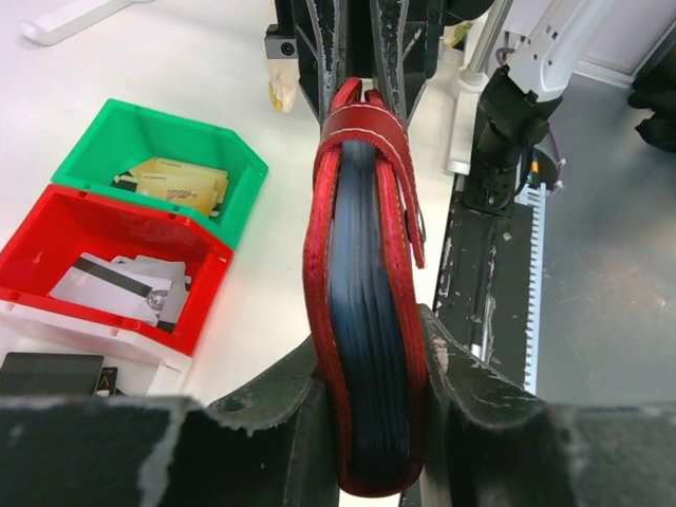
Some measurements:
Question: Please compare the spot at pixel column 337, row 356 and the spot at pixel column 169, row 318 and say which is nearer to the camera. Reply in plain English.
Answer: The spot at pixel column 337, row 356, by the look of it.

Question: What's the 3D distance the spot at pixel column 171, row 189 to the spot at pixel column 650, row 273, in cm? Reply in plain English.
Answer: The distance is about 62 cm.

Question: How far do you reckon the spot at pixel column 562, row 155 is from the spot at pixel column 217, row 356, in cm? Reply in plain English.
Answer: Roughly 56 cm in a straight line.

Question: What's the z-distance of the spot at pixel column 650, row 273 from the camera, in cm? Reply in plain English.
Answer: Roughly 58 cm.

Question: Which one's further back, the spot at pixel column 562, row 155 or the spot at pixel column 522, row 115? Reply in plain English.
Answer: It would be the spot at pixel column 562, row 155.

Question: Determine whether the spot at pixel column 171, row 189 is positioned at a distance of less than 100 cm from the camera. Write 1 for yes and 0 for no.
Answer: 1

